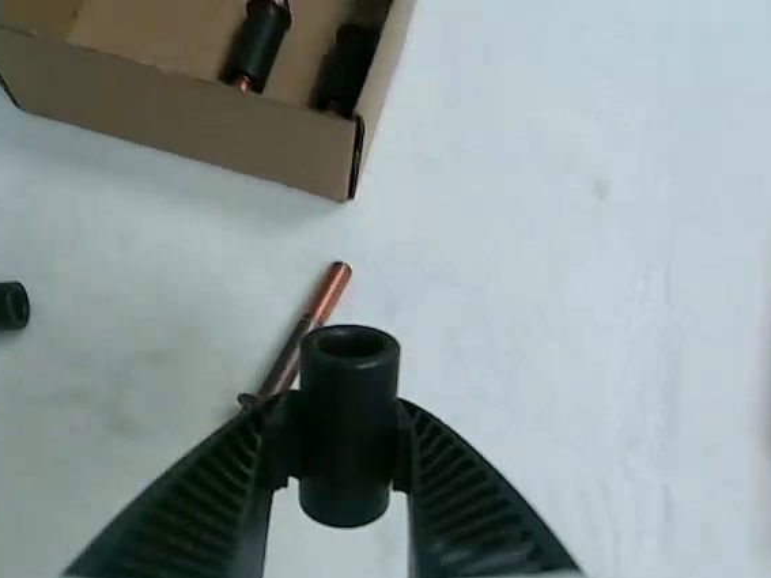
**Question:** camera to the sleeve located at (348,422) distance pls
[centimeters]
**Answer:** Somewhere near 12.2 cm.

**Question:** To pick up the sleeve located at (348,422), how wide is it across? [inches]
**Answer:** I'd put it at 0.8 in.

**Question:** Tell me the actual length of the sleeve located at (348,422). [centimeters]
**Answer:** 4.3 cm, roughly.

